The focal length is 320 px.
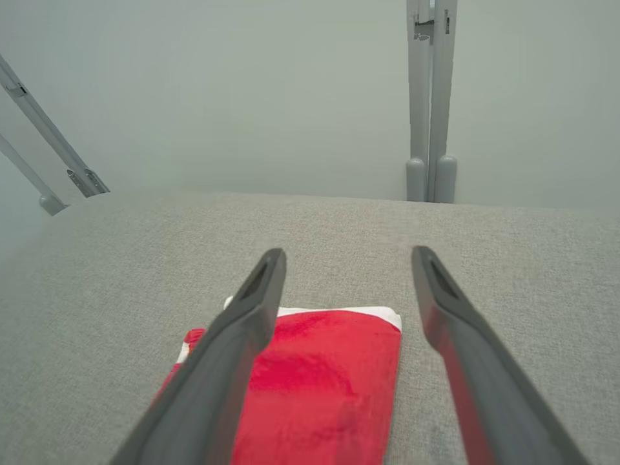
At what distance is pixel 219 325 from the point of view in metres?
0.080

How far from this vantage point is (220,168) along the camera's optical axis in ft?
2.639

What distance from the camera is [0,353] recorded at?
0.337 m

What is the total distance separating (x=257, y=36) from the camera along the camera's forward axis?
1.875 feet

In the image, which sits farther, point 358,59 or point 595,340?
point 358,59

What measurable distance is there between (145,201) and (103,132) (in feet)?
1.587

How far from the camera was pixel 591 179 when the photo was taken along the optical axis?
0.526 m

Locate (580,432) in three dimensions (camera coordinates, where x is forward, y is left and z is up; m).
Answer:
(0.174, -0.163, -0.121)

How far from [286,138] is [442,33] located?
35.2cm

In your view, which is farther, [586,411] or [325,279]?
[325,279]

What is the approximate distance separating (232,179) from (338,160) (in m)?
0.294

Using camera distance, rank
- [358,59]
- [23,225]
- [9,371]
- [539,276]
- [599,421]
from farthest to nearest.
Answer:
1. [23,225]
2. [358,59]
3. [9,371]
4. [539,276]
5. [599,421]

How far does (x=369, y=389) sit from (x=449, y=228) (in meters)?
0.194

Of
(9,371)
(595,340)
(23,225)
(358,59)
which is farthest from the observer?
(23,225)

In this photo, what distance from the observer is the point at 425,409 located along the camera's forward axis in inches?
7.96

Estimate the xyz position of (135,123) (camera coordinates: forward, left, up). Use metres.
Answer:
(0.787, 0.418, 0.263)

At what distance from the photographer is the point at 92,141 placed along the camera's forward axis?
2.870ft

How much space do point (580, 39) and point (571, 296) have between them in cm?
42.1

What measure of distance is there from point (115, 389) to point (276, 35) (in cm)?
56.9

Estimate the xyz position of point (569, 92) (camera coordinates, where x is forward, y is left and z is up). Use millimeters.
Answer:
(461, -411, 223)

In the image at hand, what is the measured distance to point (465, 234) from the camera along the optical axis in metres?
0.309

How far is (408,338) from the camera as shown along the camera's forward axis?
0.240m

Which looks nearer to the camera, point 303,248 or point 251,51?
point 303,248
